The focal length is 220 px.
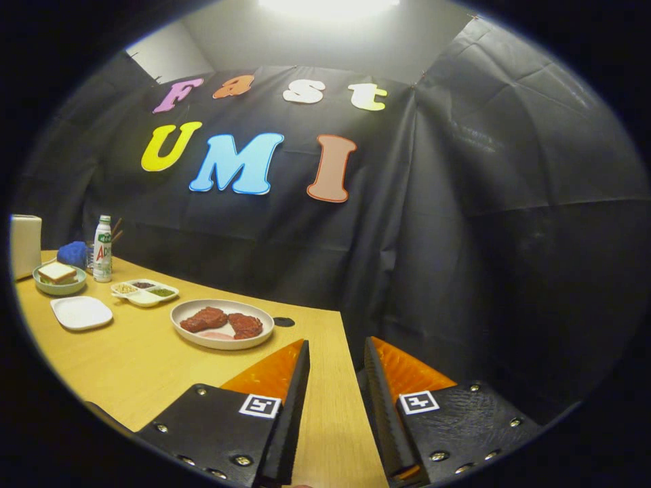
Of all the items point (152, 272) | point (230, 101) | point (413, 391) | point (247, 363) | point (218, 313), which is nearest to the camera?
point (413, 391)

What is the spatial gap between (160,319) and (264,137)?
0.83 m

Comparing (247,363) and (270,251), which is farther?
(270,251)

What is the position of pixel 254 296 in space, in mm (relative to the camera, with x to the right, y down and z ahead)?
(-271, 226, 793)

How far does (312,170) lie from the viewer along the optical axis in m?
0.81

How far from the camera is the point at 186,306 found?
39.3cm

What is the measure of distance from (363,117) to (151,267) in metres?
1.19

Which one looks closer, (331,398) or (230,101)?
(331,398)

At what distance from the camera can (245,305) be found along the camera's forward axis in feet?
1.52

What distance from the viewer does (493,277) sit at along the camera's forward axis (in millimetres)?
427

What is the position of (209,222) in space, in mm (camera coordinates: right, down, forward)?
(-444, -97, 770)

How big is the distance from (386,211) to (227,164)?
0.67 m

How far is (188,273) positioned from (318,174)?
67.5cm

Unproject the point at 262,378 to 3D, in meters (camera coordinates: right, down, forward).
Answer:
(-0.032, 0.076, 0.088)

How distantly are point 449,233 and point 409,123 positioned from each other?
0.66 metres

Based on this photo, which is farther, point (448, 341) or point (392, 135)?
point (392, 135)

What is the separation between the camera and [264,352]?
31.9 centimetres

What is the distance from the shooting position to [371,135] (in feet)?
2.76

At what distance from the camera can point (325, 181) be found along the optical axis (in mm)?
817

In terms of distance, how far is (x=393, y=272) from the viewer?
28.98 inches

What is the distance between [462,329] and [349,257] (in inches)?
19.49

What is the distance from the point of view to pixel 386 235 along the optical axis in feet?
2.60

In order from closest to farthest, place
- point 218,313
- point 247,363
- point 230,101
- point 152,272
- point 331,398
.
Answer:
point 331,398 → point 247,363 → point 218,313 → point 152,272 → point 230,101
